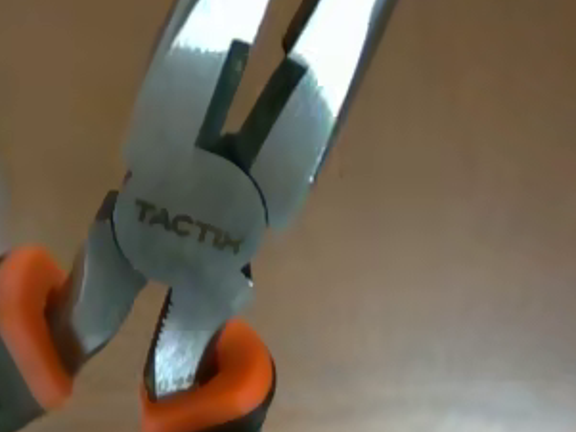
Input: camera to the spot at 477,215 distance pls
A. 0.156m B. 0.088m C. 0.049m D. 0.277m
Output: D
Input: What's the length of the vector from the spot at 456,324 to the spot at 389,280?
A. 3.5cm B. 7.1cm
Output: A
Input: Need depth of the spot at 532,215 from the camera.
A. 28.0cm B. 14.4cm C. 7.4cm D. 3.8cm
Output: A
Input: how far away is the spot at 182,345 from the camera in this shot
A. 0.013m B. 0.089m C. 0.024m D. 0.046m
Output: B
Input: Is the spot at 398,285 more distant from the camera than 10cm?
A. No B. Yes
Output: B
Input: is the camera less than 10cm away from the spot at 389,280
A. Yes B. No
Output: B
